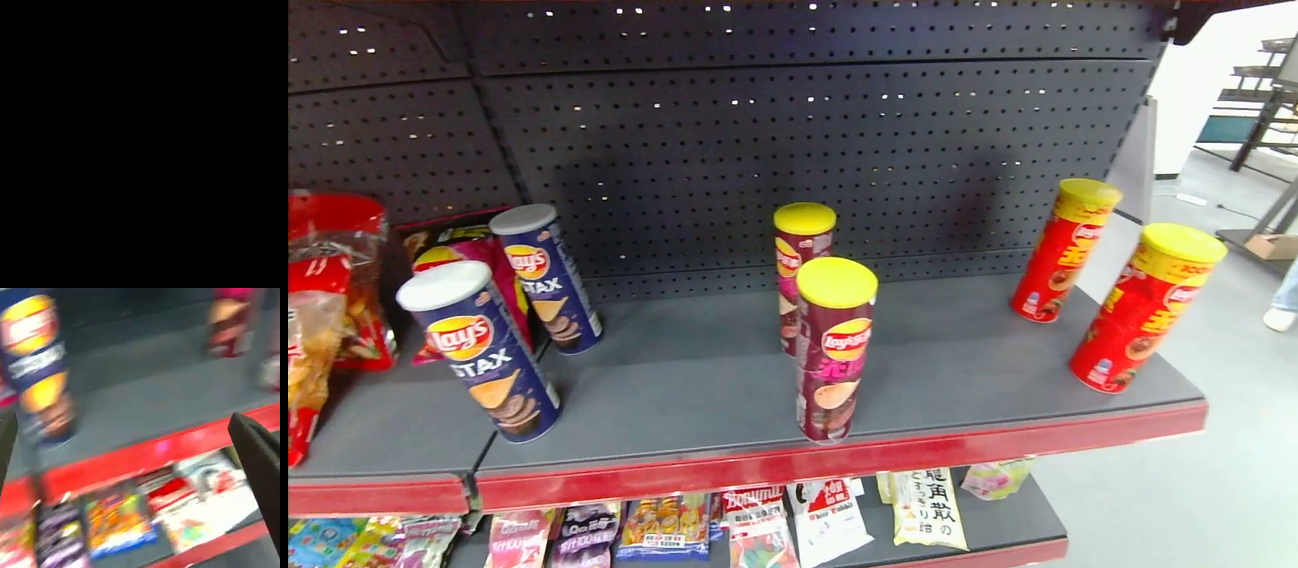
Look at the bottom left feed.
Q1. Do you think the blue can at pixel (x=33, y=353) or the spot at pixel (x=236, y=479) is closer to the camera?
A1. the blue can at pixel (x=33, y=353)

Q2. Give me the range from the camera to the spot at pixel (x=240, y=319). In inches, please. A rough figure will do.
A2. roughly 19 inches

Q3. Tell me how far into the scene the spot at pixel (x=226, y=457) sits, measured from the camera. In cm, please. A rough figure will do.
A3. roughly 85 centimetres

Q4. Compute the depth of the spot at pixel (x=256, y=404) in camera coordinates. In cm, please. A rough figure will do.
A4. roughly 41 centimetres

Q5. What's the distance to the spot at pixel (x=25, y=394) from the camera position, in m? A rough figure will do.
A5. roughly 0.30 metres

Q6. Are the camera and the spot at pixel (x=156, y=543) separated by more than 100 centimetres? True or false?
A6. false

